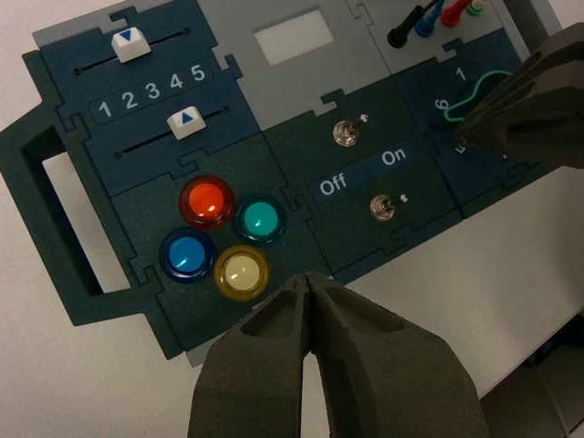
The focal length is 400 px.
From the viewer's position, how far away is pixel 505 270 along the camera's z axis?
0.331 meters

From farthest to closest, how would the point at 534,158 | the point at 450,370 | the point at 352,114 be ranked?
the point at 352,114
the point at 534,158
the point at 450,370

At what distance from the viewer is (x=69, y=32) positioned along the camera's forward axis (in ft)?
0.758

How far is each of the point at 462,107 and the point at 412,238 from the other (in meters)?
0.095

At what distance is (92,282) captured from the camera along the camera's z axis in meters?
0.227

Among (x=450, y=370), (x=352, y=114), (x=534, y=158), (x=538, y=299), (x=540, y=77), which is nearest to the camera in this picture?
(x=450, y=370)

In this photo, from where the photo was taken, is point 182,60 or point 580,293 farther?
point 580,293

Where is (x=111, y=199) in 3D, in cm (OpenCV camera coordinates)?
(-10.5, -1.1, 22.6)

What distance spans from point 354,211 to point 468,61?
5.47 inches

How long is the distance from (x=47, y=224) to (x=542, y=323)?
14.65 inches

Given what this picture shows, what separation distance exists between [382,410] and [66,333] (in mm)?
289

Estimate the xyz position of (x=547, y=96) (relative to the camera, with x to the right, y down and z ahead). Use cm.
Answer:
(12.0, -5.8, 18.9)

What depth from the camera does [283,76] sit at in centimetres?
25.5

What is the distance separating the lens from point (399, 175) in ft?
0.862

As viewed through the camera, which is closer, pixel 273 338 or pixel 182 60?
pixel 273 338

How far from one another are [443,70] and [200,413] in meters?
0.278

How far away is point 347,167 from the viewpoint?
25.7 cm

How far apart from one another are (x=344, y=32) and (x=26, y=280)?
0.289 metres

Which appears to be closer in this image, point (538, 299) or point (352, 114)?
point (352, 114)

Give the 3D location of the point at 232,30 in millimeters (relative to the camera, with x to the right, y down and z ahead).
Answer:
(-38, -121, 252)

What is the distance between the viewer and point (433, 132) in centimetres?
27.1

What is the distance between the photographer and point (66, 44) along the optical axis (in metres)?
0.230

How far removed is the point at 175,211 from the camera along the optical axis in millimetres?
233
